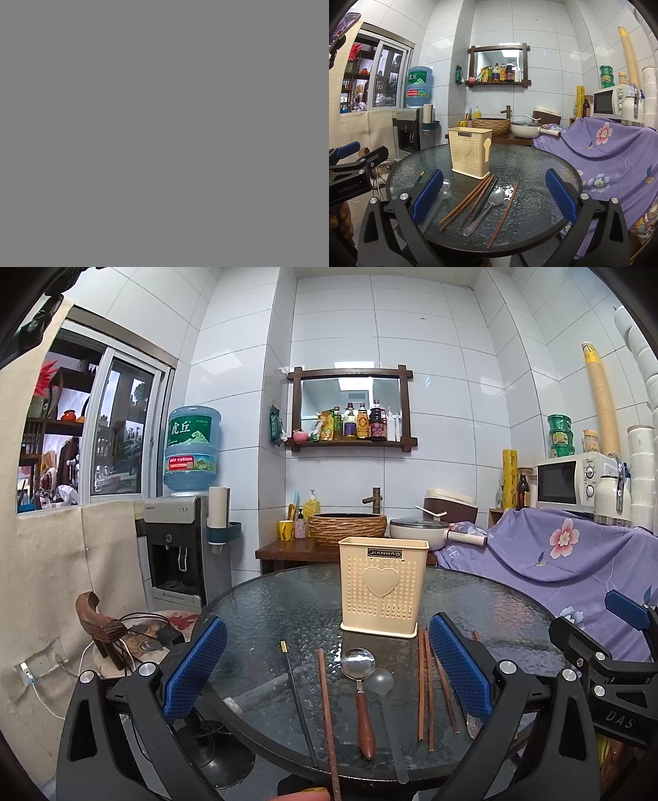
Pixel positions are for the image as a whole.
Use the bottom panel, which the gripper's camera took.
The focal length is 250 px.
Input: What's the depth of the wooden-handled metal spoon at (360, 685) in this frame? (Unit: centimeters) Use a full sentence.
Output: The distance from the camera to the wooden-handled metal spoon at (360, 685) is 27.4 cm.
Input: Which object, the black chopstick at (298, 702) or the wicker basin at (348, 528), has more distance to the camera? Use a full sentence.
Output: Seen from the camera, of the black chopstick at (298, 702) and the wicker basin at (348, 528) the further one is the wicker basin.
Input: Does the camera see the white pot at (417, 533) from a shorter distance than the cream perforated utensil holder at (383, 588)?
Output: nope
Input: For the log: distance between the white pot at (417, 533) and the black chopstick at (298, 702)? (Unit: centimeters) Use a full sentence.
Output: The direct distance between the white pot at (417, 533) and the black chopstick at (298, 702) works out to 88.4 cm.
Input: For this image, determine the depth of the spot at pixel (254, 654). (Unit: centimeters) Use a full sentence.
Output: The z-distance from the camera to the spot at pixel (254, 654) is 34.2 cm.
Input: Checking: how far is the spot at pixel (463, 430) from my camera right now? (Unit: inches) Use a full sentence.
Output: The spot at pixel (463, 430) appears at a camera distance of 50.7 in.
